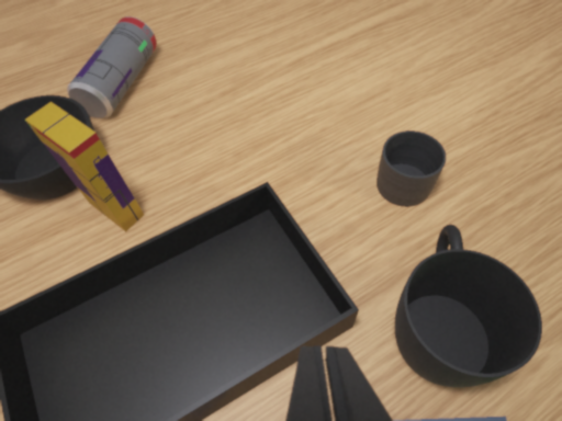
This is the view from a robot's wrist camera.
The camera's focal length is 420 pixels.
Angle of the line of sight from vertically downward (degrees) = 33
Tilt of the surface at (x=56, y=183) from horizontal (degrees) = 76
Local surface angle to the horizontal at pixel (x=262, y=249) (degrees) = 0
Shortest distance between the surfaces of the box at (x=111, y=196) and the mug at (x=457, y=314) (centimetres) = 25.4
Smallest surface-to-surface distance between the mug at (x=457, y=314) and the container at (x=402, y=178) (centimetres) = 4.9
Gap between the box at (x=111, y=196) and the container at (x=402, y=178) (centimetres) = 23.7
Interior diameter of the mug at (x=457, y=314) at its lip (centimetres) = 8.6
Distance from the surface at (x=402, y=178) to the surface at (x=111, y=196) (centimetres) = 26.2
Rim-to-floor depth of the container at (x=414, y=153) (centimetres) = 4.7
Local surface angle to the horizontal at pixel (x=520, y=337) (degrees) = 87
